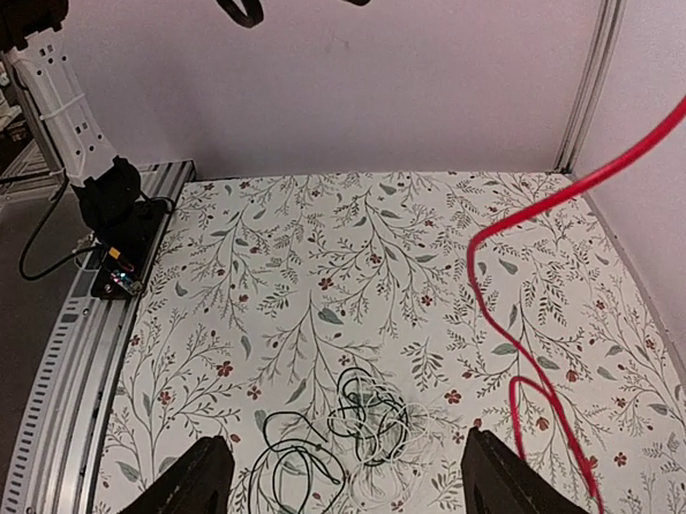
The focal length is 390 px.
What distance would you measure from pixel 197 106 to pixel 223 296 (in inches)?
13.86

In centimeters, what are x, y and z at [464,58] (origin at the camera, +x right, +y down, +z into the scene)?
(19.5, -31.9, 55.7)

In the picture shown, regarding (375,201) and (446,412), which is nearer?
(446,412)

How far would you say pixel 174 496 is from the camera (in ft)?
0.215

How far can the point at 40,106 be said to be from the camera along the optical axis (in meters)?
0.332

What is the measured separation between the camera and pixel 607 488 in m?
0.297

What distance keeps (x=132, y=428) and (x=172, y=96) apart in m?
0.524

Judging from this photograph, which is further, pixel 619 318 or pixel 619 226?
pixel 619 226

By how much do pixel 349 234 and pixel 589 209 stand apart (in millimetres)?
420

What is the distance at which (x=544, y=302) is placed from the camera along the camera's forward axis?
0.461m

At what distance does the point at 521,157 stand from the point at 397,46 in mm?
329

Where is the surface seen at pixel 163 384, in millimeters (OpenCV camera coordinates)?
(-202, 143, 395)

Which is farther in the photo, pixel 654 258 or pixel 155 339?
pixel 654 258

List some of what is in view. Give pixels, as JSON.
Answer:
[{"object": "red cable", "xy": [515, 341]}]

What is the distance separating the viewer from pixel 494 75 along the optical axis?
57.6 centimetres

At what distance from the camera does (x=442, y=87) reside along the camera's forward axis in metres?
0.597

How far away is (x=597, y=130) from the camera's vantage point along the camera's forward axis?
58.3 cm

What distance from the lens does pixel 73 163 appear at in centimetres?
38.4
